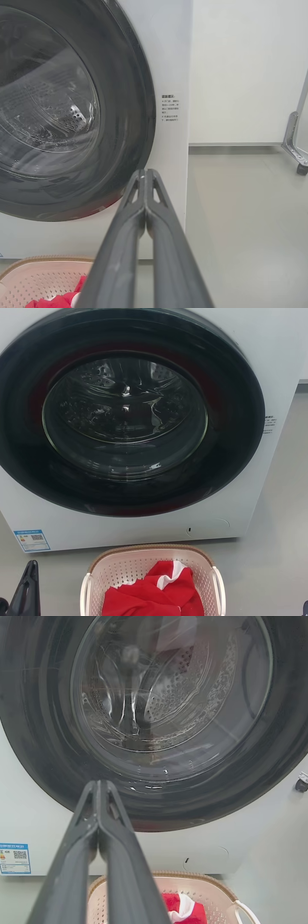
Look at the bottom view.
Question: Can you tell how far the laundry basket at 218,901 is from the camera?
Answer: 51.5 cm

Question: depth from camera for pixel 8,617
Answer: 26.1 cm

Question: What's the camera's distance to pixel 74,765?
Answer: 40.5 cm

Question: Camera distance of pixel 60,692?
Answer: 34.6 cm

